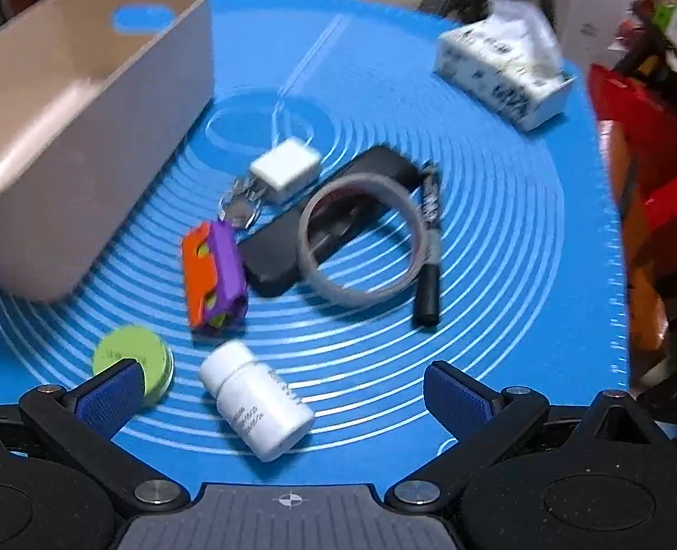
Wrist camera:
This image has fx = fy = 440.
farther item, the spot at 338,355 vs the spot at 524,266 = The spot at 524,266.
black marker visible = 1.
3D distance between the spot at 12,223 and the white pill bottle at 257,401 = 16.8 cm.
beige bin pixel = 55,143
the spot at 62,372 observed depth = 24.6 cm.
